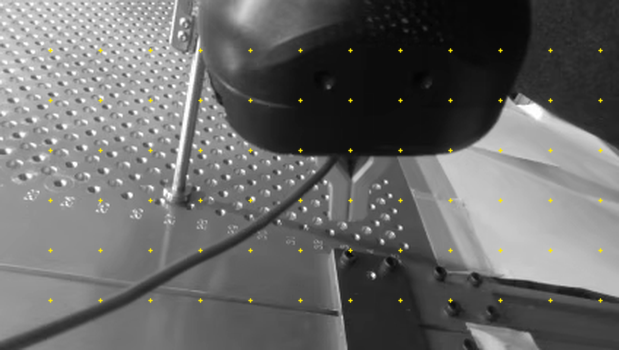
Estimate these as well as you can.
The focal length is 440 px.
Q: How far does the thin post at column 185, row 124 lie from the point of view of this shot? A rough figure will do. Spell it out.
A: Twenty-seven centimetres.
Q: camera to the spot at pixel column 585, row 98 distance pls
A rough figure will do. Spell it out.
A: Seventy-three centimetres.
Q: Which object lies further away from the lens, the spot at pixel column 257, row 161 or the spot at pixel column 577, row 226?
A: The spot at pixel column 577, row 226.
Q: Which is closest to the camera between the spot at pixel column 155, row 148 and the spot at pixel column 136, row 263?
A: The spot at pixel column 136, row 263.
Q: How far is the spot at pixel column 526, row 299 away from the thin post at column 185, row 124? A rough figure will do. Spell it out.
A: Twenty-eight centimetres.
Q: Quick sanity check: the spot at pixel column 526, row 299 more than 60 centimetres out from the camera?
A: No.
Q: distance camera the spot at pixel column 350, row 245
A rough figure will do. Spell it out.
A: Thirty-two centimetres.
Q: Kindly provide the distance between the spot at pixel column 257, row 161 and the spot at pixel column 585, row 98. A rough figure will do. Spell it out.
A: Sixty-three centimetres.
